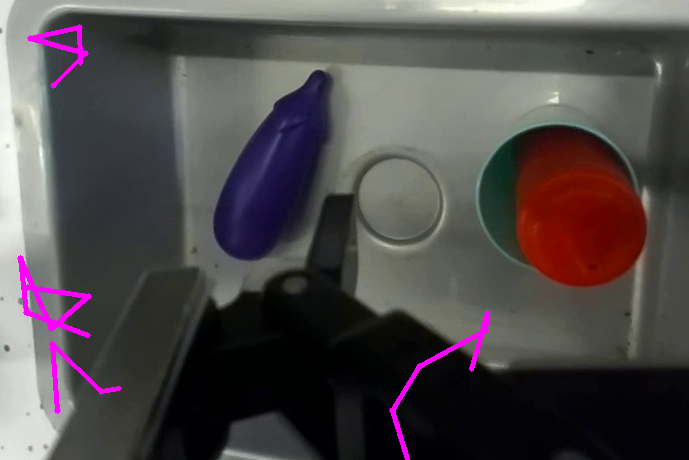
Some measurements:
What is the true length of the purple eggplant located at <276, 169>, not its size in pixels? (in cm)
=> around 8.8 cm
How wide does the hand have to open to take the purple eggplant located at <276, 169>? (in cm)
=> around 3.3 cm
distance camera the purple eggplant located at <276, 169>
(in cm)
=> around 27.8 cm
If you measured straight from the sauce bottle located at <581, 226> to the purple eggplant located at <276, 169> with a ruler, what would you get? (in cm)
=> around 16.0 cm
